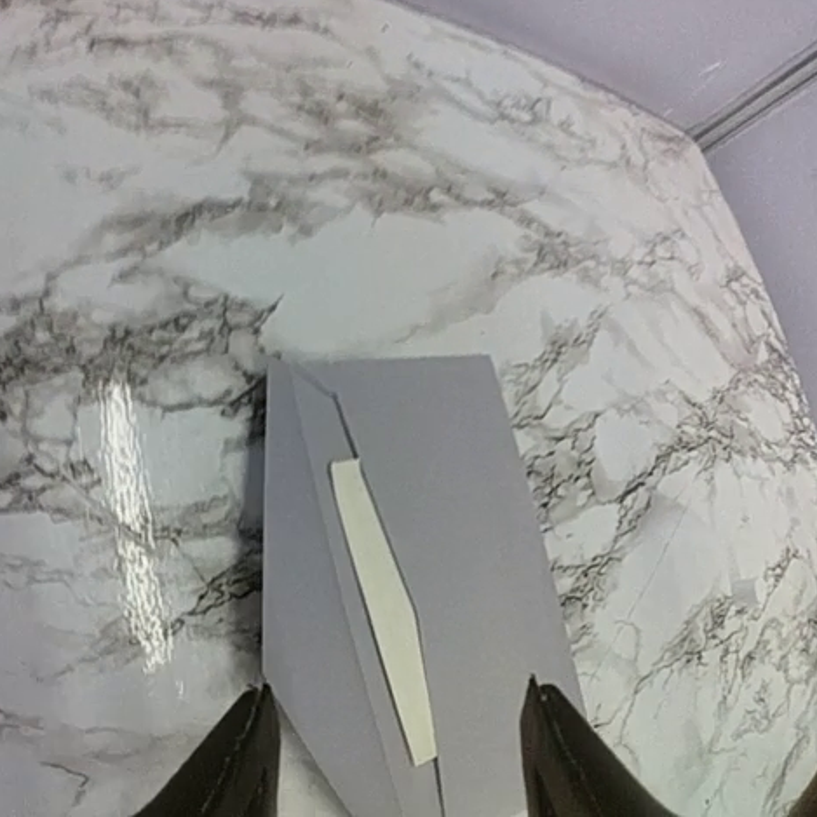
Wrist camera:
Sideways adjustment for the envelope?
Right by 0.6 centimeters
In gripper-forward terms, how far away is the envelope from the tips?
11.3 centimeters
